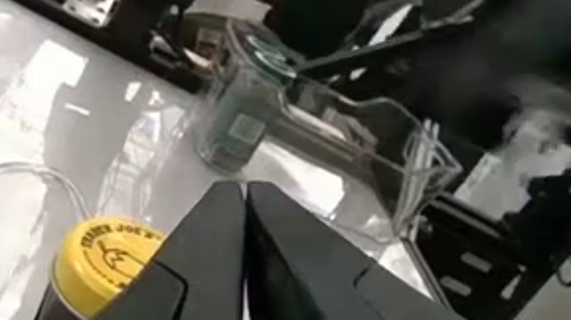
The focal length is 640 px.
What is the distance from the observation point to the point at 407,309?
0.067 metres

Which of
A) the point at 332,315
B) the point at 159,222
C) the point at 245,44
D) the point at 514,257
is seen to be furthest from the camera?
the point at 514,257

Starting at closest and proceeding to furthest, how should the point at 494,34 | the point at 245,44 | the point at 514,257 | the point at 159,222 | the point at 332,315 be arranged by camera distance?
the point at 332,315 → the point at 494,34 → the point at 159,222 → the point at 245,44 → the point at 514,257

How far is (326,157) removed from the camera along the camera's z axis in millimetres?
832

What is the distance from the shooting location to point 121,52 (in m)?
0.737

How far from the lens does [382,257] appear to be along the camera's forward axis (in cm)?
67.5

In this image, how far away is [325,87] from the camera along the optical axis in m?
0.819

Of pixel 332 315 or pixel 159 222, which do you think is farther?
pixel 159 222

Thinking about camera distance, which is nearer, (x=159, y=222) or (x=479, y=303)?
(x=159, y=222)

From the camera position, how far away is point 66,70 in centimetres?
61.6

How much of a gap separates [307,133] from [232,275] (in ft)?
2.471

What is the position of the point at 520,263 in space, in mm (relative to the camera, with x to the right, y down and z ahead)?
(313, 138, 937)

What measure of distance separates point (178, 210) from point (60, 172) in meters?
0.103

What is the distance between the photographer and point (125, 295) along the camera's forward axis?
65 millimetres

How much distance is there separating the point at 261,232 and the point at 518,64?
4.10 inches

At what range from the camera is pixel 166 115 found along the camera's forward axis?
664 millimetres

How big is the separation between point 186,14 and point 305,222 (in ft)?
2.344

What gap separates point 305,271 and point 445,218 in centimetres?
85.0

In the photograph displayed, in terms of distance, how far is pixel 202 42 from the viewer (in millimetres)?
793

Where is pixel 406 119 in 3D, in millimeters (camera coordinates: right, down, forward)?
(148, -53, 836)

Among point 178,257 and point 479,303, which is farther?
point 479,303

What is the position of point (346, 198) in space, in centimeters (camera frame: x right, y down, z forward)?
(6.7, 4.3, 76.9)

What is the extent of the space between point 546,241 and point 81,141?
0.677m
